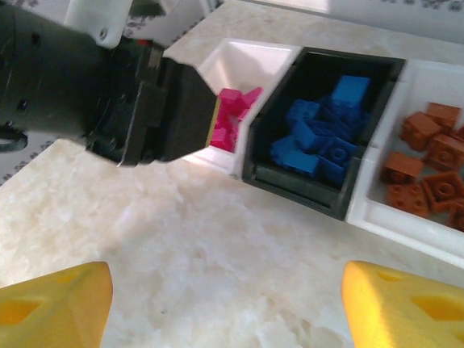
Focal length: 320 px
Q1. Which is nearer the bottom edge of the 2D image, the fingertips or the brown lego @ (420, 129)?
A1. the fingertips

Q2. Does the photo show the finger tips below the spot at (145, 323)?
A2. no

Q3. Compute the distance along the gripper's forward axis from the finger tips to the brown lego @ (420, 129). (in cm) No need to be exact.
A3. 24 cm

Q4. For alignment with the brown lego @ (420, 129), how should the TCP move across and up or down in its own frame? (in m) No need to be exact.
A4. right: 0.20 m, down: 0.04 m

